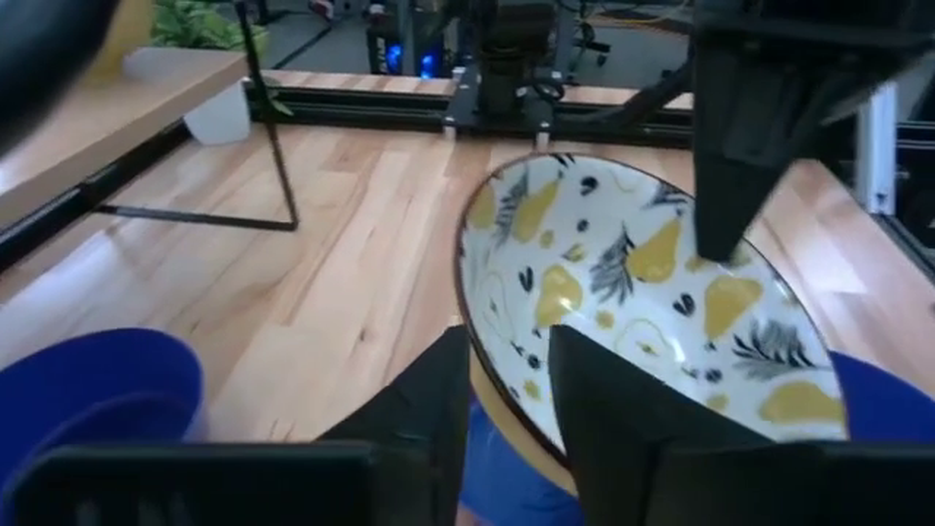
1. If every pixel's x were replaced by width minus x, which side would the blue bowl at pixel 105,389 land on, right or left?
right
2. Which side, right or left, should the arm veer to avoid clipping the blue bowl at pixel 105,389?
right
